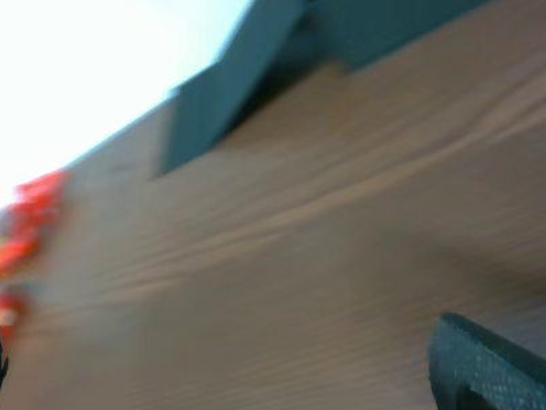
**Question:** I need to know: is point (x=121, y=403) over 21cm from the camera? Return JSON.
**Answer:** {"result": true}

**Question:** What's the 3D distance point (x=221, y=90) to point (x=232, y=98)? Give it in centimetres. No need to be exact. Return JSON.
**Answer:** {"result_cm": 6}

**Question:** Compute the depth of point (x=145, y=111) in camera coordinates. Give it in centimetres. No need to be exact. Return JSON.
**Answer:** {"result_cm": 67}

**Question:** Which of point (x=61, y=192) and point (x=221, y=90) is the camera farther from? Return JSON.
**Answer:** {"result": "point (x=61, y=192)"}

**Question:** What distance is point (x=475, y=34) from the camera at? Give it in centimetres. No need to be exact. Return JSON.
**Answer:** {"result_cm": 37}

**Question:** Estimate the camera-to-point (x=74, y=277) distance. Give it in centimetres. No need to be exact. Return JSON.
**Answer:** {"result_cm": 46}

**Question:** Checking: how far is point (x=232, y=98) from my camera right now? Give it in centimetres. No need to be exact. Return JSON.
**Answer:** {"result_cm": 47}

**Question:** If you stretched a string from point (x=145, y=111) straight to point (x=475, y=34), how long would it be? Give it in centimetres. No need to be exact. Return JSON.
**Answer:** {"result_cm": 47}

